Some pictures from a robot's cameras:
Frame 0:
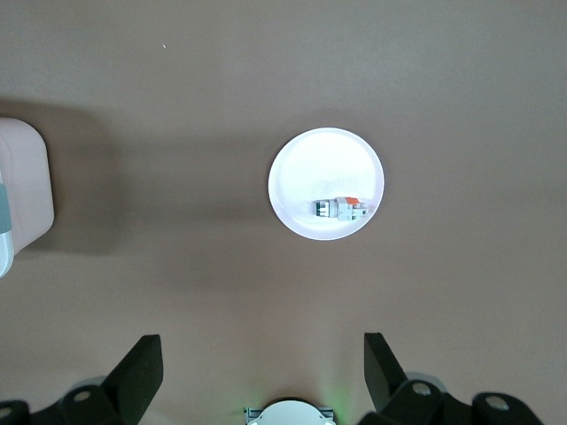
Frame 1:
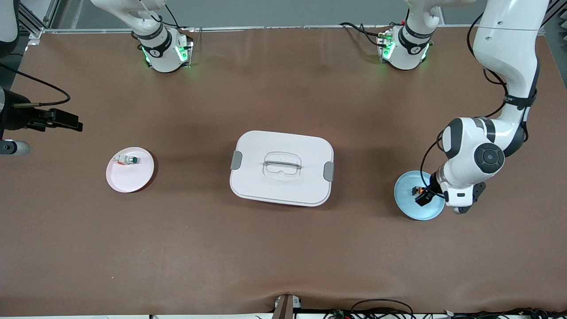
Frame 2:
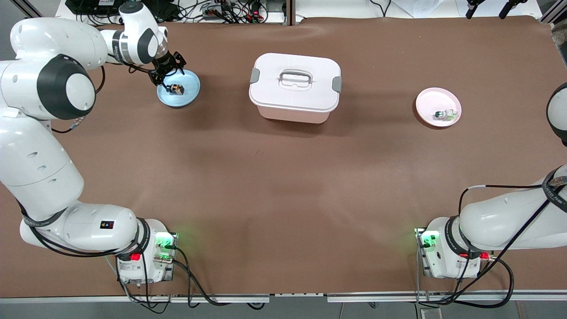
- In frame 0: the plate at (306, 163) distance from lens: 55.0 cm
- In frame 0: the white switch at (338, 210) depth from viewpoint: 54.1 cm
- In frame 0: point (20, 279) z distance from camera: 63.1 cm
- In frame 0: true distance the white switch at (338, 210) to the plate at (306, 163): 9.1 cm
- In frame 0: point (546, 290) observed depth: 62.0 cm
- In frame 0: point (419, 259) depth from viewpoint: 60.5 cm
